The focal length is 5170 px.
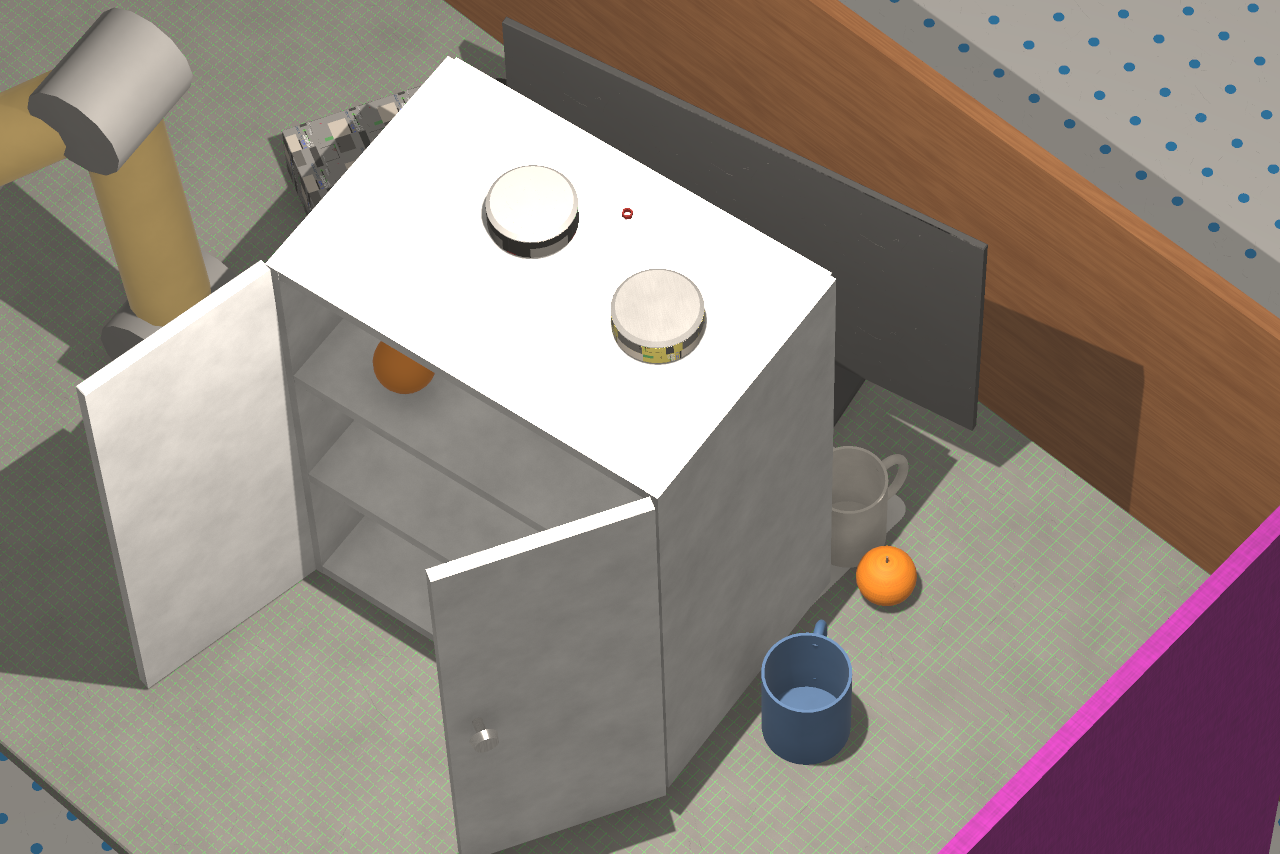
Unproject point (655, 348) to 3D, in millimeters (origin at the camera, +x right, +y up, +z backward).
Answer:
(14, 71, -4650)

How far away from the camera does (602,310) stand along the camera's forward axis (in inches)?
185.34

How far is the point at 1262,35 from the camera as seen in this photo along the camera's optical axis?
251.92 inches

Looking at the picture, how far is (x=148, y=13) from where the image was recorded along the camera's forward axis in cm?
558.3

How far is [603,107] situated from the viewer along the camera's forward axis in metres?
5.04

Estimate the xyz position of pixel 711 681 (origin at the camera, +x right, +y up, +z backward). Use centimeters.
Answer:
(7.0, -24.8, -502.3)

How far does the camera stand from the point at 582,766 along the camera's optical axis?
4960 mm

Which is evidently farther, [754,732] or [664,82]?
[664,82]

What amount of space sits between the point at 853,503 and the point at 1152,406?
1.253 ft

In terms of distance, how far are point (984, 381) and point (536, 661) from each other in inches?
41.75

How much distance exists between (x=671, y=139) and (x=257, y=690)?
69.4cm

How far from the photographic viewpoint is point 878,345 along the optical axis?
5.11 m

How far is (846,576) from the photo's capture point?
520.1 cm

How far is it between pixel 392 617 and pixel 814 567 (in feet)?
1.41

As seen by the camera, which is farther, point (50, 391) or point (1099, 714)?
point (50, 391)

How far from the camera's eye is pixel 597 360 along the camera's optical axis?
4680 mm

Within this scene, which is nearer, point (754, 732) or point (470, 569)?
point (470, 569)

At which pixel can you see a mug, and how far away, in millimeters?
(806,697), 5126 millimeters
